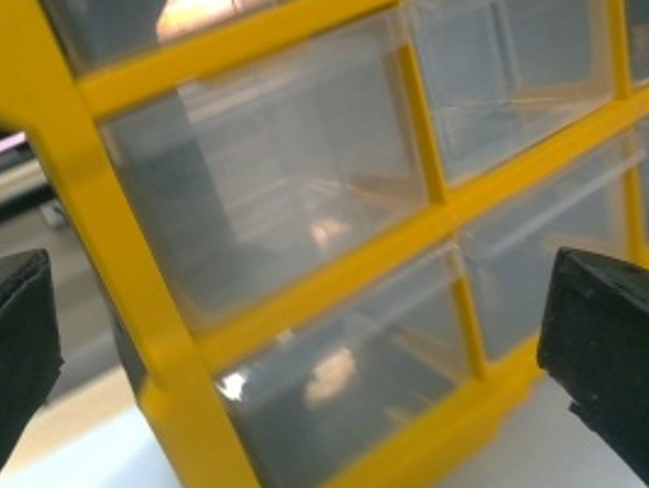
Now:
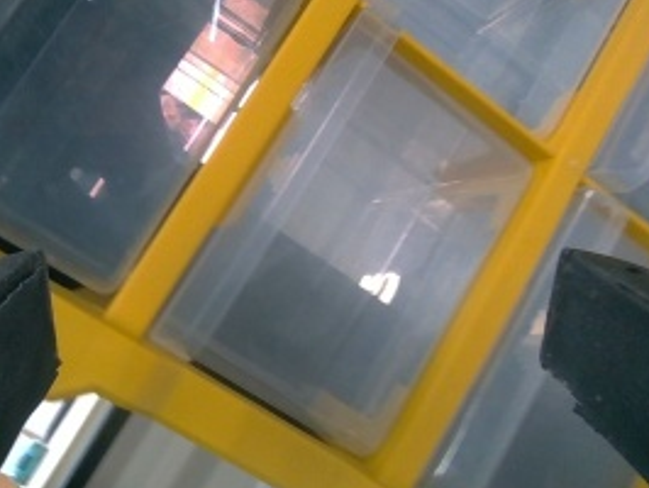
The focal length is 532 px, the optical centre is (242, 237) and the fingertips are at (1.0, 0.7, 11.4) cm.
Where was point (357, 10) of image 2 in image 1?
[393, 4]
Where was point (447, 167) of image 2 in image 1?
[367, 176]
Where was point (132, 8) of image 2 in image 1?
out of view
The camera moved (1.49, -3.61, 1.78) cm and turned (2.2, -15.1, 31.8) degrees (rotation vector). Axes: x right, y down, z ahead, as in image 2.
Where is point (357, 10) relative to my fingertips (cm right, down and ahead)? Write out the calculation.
Same point in image 1: (393, 4)
Lens distortion: small
With the camera's turn undone = (393, 4) rotated by (-2.2, 15.1, -31.8) degrees = (390, -76)
Disparity in y = -76 - 10 = -86 px
Pixels from centre = -76 - 237 = -313 px
Depth = (focal length * move down - pixels from centre * move ahead) / disparity = (532 * (-3.61) - (-313) * 1.78) / (-86) = (-1920.52 - (-557.14)) / (-86) = -1363.38 / (-86) = 15.9 cm
Right of the camera = (x - centre x) * depth / focal length = (357 - 242) * 15.9 / 532 = 3.4 cm
Down from the camera = (y - centre y) * depth / focal length = (10 - 237) * 15.9 / 532 = -6.8 cm
From the fingertips = (right, down, depth) - fingertips = (3.4, -6.8, 15.9) - (1.0, 0.7, 11.4) = (2.4, -7.5, 4.5) cm
Between the fingers? no
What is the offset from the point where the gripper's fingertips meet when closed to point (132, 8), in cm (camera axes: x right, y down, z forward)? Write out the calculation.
Same point in image 1: out of view, so can't triangulate
Estimated depth: about 15.1 cm
Right of the camera = (x - centre x) * depth / focal length = (132 - 242) * 15.1 / 532 = -3.1 cm
Down from the camera = (y - centre y) * depth / focal length = (8 - 237) * 15.1 / 532 = -6.5 cm
From the fingertips = (right, down, depth) - fingertips = (-3.1, -6.5, 15.1) - (1.0, 0.7, 11.4) = (-4.1, -7.2, 3.7) cm
Between the fingers? no
